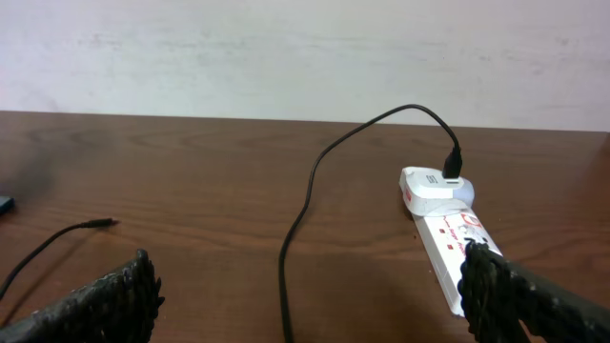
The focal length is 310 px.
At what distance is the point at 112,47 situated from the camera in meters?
0.568

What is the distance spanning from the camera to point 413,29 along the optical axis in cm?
52.9

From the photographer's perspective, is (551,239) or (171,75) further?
(171,75)

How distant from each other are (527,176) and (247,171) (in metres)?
0.418

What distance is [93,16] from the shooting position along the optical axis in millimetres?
543

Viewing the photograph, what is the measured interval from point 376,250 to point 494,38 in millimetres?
450

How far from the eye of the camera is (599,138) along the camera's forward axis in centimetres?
57.6

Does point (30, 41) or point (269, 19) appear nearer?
point (269, 19)

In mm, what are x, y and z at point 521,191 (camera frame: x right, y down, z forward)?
(304, 31, 424)

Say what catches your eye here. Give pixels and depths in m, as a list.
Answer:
- pale wall [286, 48]: 0.554 m

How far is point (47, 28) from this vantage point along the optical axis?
557 mm

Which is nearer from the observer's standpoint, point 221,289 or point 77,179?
point 221,289

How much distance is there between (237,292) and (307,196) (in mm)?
158

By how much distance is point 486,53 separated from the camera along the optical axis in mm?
544

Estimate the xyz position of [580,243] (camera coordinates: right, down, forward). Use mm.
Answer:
(310, 82, 341)

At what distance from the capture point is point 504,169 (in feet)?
1.561

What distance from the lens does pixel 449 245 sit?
11.88 inches

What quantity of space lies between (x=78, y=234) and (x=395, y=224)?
35.8 centimetres
